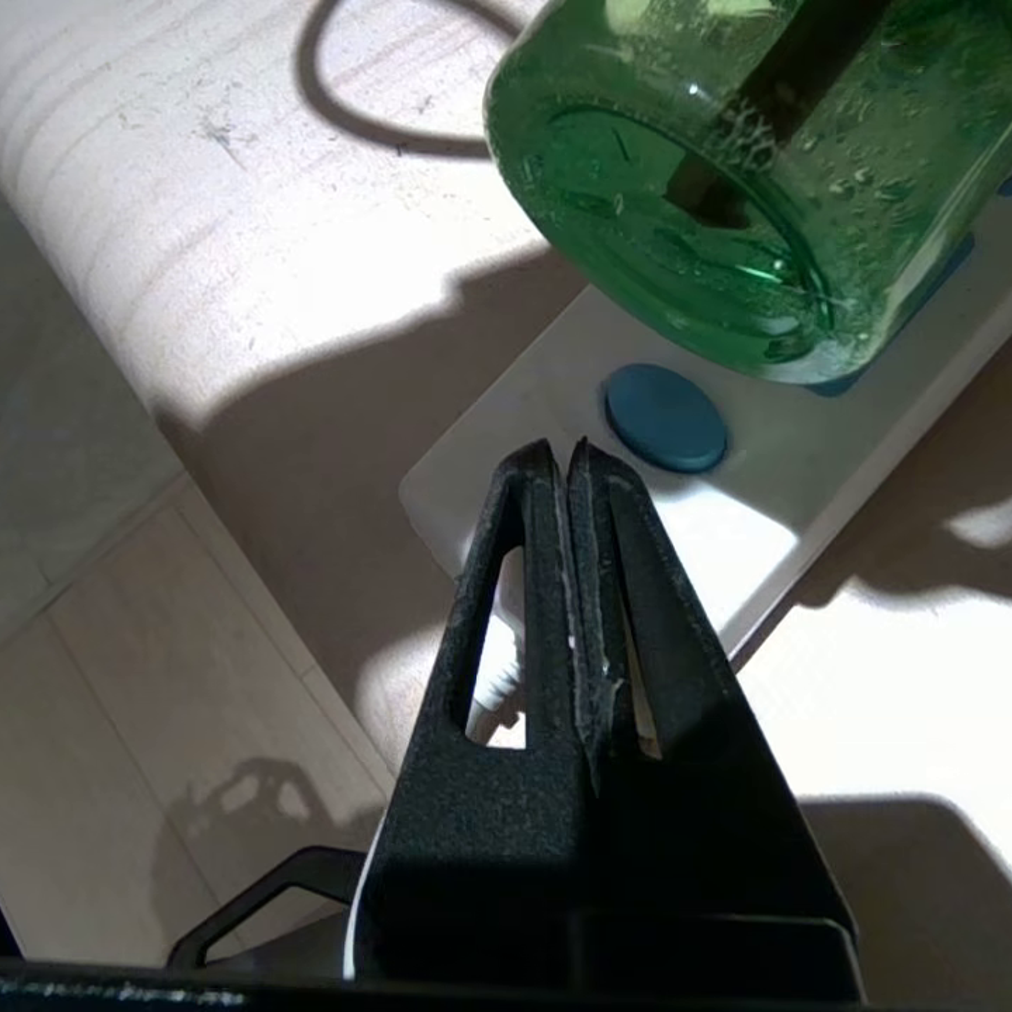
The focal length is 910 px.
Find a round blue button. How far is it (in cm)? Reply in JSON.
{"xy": [665, 419], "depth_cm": 13.0}
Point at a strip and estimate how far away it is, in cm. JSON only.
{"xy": [773, 478], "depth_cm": 12.9}
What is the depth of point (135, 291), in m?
0.22
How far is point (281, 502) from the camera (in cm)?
18.1
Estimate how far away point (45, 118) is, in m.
0.25
